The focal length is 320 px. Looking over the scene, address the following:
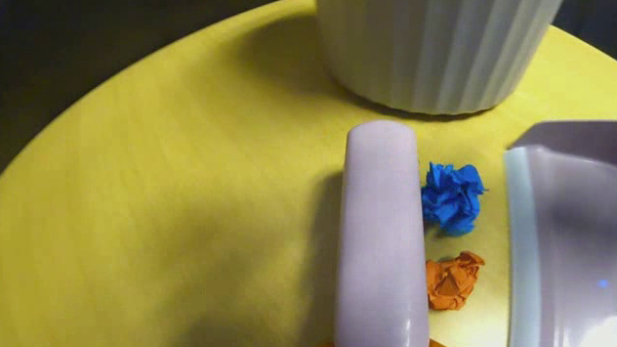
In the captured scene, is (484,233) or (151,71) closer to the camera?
(484,233)

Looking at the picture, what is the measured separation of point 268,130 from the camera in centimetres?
23.7

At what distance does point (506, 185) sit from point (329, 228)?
0.403 feet

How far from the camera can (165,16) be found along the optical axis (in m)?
0.332

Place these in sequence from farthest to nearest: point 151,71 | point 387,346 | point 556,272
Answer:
point 151,71
point 556,272
point 387,346

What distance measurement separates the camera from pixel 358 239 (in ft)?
0.399

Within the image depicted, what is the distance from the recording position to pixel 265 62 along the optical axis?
296 mm

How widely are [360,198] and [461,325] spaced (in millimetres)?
99

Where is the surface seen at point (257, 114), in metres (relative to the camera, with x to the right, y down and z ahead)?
(-0.043, -0.054, 0.249)

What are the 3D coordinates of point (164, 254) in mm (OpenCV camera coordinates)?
(-100, 58, 191)

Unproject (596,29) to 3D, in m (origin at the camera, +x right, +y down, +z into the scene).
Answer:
(0.402, -0.269, 0.268)

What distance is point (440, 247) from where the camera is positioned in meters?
0.163

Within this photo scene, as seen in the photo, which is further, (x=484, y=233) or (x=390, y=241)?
(x=484, y=233)

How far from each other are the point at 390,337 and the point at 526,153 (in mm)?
181

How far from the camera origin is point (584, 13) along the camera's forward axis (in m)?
0.270

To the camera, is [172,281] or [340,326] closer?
[340,326]

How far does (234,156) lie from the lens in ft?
0.744

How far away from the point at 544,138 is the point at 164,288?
0.290 m

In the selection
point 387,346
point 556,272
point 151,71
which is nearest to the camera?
point 387,346

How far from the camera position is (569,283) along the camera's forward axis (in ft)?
0.419

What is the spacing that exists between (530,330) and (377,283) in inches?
4.31

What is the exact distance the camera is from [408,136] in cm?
15.3

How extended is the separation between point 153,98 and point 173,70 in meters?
0.051
